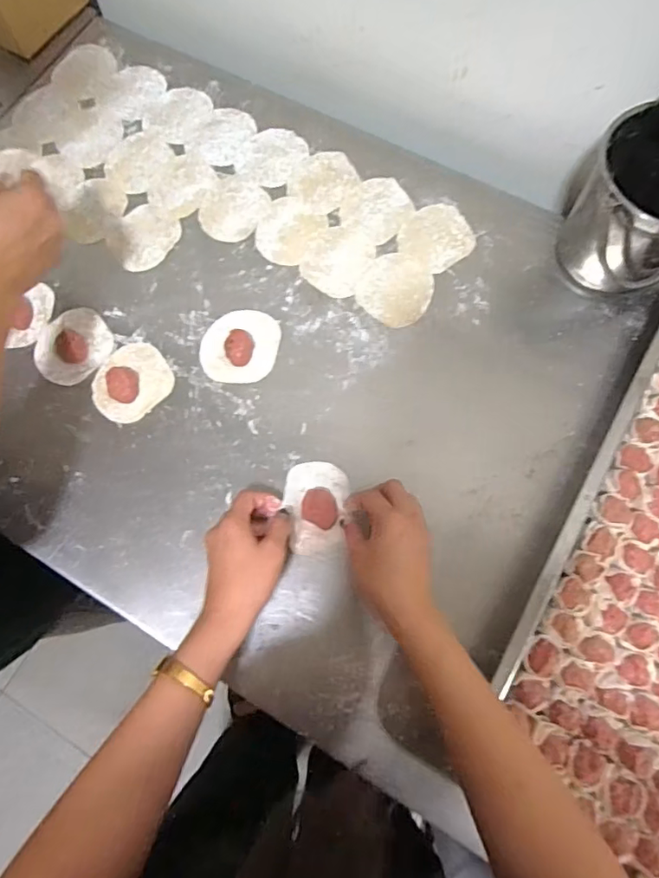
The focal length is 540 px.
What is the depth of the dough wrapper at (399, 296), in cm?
59.0
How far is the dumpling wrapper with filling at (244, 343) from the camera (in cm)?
57.6
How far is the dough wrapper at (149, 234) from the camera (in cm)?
62.3
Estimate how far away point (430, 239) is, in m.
0.613
